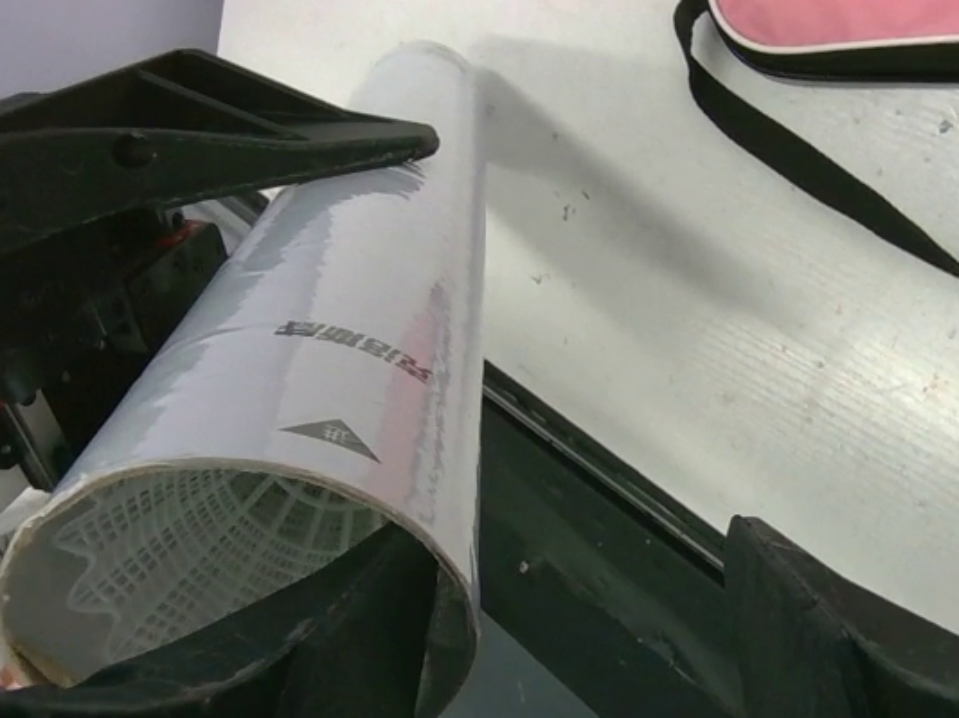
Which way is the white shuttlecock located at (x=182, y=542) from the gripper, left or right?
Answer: left
